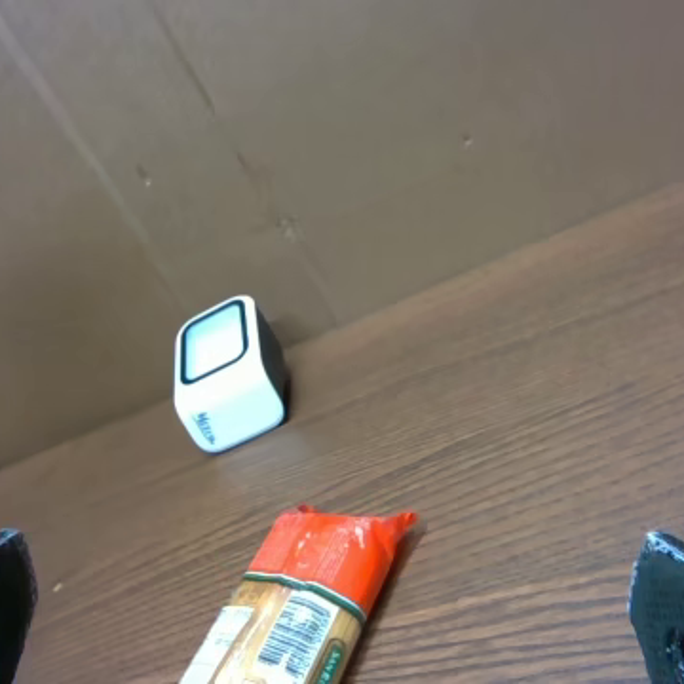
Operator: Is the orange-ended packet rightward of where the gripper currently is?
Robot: no
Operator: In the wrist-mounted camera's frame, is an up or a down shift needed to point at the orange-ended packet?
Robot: Down, in the image.
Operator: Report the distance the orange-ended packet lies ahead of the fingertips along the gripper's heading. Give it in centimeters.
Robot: About 14.4 cm.
